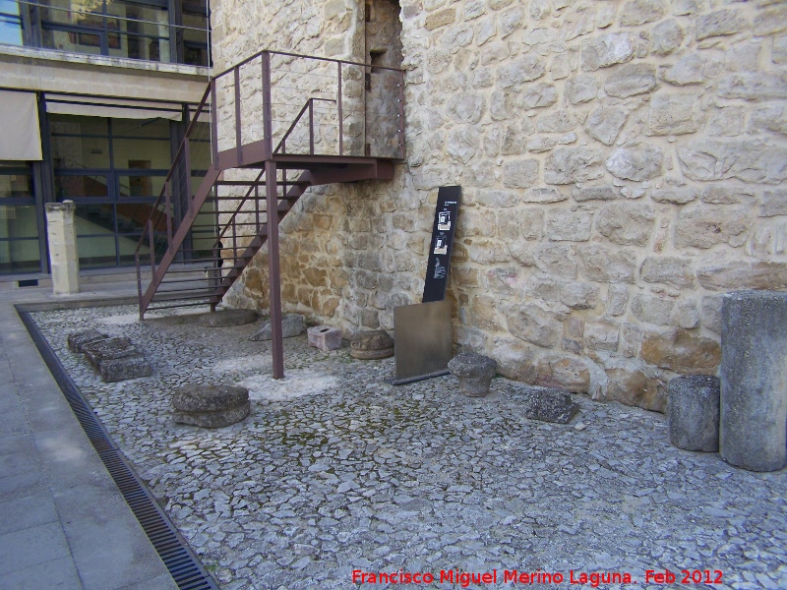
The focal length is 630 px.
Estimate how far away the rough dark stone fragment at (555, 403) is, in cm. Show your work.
Edges: (528, 401), (578, 410)
Actual size ≈ 36.1 cm
Size in pixels = √((578 − 528)² + (410 − 401)²) = 51 px
Depth = focal length × actual size / size in pixels = 630 × 36.1 / 51 = 445.9 cm
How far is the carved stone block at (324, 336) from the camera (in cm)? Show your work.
Edges: (307, 338), (342, 338)
Actual size ≈ 38.3 cm
Size in pixels = 342 − 307 = 35 px
Depth = focal length × actual size / size in pixels = 630 × 38.3 / 35 = 689.4 cm
